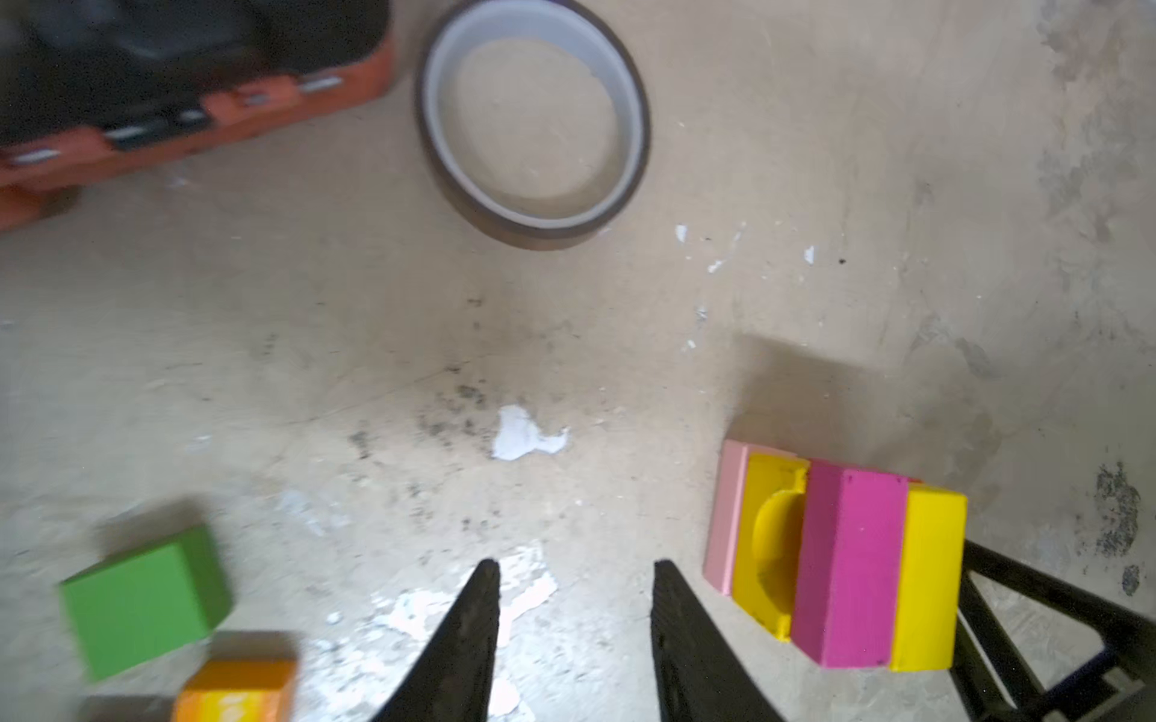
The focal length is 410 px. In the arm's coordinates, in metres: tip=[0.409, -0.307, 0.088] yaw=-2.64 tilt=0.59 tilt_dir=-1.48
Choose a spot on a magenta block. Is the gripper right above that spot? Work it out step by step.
Magenta block: at (857, 502)
Going straight down, the gripper lands at: (525, 501)
Gap right in the picture ≈ 0.101 m
Gap up in the picture ≈ 0.009 m
Picture right, in the arm's axes = (cos(yaw), sin(yaw)) = (cos(-2.64), sin(-2.64)) = (-0.877, -0.481)
Picture up, in the arm's axes = (-sin(yaw), cos(yaw)) = (0.481, -0.877)
Move = gap right * picture right + gap up * picture up = 0.101 * (-0.877, -0.481) + 0.009 * (0.481, -0.877) = (-0.084, -0.056) m
Goal = tip + move = (0.409, -0.307) + (-0.084, -0.056) = (0.325, -0.363) m
Length of the move = sqrt((-0.084)^2 + (-0.056)^2) = 0.101 m
Lined up (within 0.02 m)? 0.101 >= 0.02, so no
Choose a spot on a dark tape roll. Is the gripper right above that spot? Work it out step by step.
Dark tape roll: at (536, 234)
Going straight down, the gripper lands at: (525, 501)
Gap right in the picture ≈ 0.000 m
Gap up in the picture ≈ 0.098 m
Picture right, in the arm's axes = (cos(yaw), sin(yaw)) = (cos(-2.64), sin(-2.64)) = (-0.877, -0.481)
Picture up, in the arm's axes = (-sin(yaw), cos(yaw)) = (0.481, -0.877)
Move = gap right * picture right + gap up * picture up = 0.000 * (-0.877, -0.481) + 0.098 * (0.481, -0.877) = (0.047, -0.086) m
Goal = tip + move = (0.409, -0.307) + (0.047, -0.086) = (0.456, -0.393) m
Length of the move = sqrt(0.047^2 + (-0.086)^2) = 0.098 m
Lined up (within 0.02 m)? 0.098 >= 0.02, so no
